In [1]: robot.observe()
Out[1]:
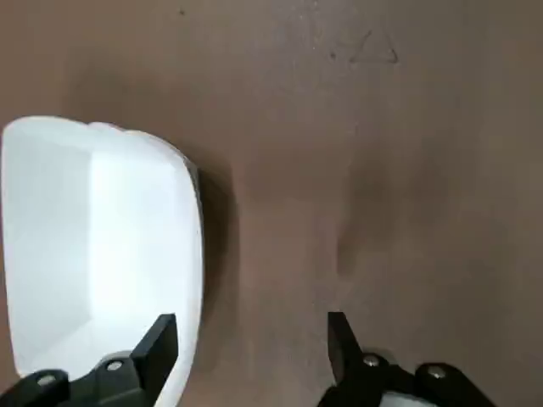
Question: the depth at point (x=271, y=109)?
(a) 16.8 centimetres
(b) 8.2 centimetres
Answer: (a) 16.8 centimetres

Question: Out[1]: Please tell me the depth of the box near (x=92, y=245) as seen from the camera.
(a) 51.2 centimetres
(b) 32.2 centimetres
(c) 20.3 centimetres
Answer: (c) 20.3 centimetres

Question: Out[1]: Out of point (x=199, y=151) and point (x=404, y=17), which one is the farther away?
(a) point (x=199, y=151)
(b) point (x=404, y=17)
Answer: (a) point (x=199, y=151)

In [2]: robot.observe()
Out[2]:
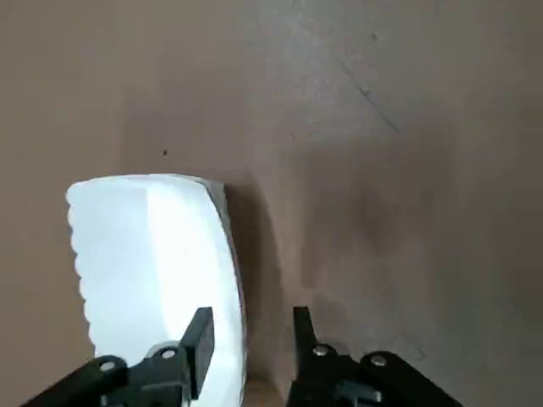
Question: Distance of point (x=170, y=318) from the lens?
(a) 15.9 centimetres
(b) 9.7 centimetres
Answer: (a) 15.9 centimetres

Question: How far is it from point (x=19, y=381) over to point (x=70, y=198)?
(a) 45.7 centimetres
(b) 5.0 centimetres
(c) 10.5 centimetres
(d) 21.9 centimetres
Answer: (d) 21.9 centimetres

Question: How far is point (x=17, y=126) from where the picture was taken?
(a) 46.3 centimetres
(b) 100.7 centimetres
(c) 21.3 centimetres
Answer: (c) 21.3 centimetres

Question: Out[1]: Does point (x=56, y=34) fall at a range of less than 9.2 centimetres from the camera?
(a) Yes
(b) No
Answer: (b) No

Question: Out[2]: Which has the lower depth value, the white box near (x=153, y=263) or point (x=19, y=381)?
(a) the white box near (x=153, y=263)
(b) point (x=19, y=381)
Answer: (a) the white box near (x=153, y=263)

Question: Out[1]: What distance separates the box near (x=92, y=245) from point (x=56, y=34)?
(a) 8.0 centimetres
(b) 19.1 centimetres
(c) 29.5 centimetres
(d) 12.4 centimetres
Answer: (d) 12.4 centimetres

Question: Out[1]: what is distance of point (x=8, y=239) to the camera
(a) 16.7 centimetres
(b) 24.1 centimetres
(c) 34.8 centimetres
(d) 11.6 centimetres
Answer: (a) 16.7 centimetres

